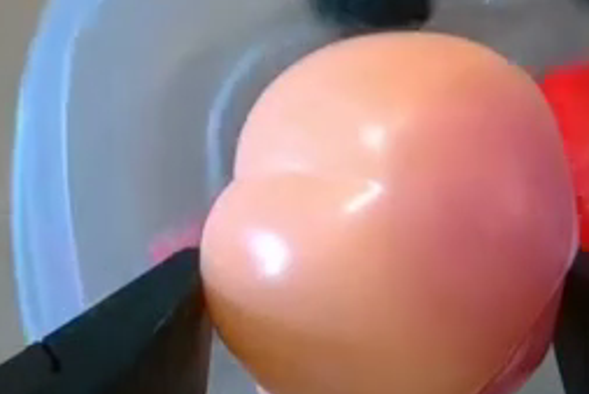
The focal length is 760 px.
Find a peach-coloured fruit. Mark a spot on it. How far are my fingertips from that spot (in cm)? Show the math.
Where the fingertips would meet: at (397, 288), depth: about 11.0 cm
Peach-coloured fruit: at (387, 243), depth: about 8.3 cm
Ahead = object depth - fingertip depth = 8.3 - 11.0 = -2.7 cm
Right of the fingertips: about -0.3 cm
Down from the fingertips: about -0.9 cm
Distance = sqrt(ahead^2 + right^2 + down^2) = sqrt((-2.7)^2 + (-0.3)^2 + (-0.9)^2) = 2.9 cm
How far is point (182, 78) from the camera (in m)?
0.181
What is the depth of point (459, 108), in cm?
8.9
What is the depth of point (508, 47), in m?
0.189
